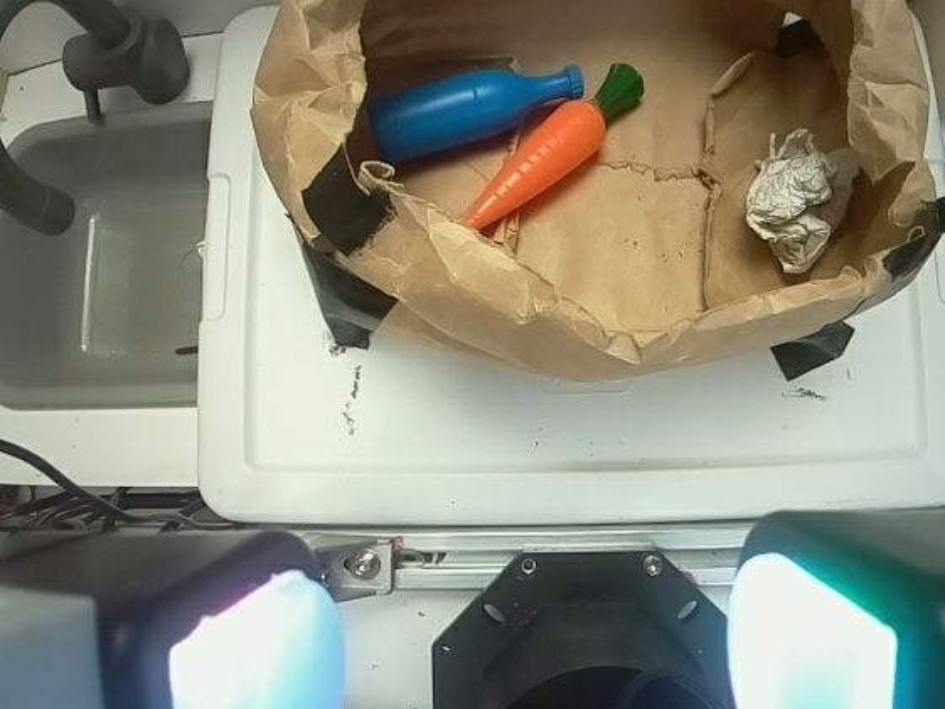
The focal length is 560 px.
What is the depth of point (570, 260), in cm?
28.8
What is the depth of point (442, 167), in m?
0.293
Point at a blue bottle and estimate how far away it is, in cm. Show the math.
Location: (428, 118)
Endpoints: (373, 134), (581, 77)
Size in the image = √((581 − 373)² + (134 − 77)²) = 216 px
True size ≈ 11.1 cm
Distance = focal length × true size ÷ size in the image = 560 × 11.1 ÷ 216 = 28.8 cm
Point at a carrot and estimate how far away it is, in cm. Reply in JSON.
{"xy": [566, 138], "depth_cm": 27.9}
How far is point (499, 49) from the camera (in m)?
0.299
